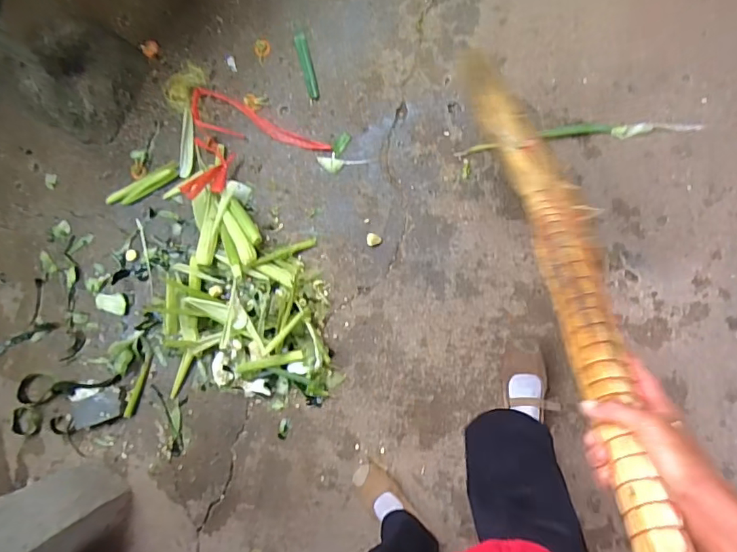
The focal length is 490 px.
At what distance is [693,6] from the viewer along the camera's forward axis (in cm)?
106.1

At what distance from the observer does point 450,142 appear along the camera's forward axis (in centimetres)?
111.9

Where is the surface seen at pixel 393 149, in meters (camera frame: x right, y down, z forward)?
(0.059, -0.294, 1.144)

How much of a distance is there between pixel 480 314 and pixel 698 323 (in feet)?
1.501

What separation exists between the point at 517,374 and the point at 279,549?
0.710 metres

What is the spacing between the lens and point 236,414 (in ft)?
3.913

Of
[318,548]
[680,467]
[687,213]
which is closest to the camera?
[680,467]

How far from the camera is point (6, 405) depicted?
4.303 ft

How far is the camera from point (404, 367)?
3.713ft

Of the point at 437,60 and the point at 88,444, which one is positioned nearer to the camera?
the point at 437,60

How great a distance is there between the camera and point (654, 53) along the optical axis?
1068 millimetres

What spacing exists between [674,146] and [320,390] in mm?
943

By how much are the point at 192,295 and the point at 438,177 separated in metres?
0.643

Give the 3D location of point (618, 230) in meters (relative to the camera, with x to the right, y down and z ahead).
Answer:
(0.543, -0.098, 1.067)

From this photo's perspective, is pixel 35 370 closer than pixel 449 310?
No

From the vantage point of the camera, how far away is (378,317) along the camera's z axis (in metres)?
1.142

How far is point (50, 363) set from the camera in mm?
1294

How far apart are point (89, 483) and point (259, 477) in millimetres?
395

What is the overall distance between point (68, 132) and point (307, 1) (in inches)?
26.41

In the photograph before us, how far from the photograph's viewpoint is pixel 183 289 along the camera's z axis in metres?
1.189

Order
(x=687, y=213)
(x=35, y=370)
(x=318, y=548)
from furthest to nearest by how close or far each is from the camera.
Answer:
(x=35, y=370) → (x=318, y=548) → (x=687, y=213)

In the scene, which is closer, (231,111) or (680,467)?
(680,467)

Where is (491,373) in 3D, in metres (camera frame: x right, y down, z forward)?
(0.276, 0.219, 1.101)
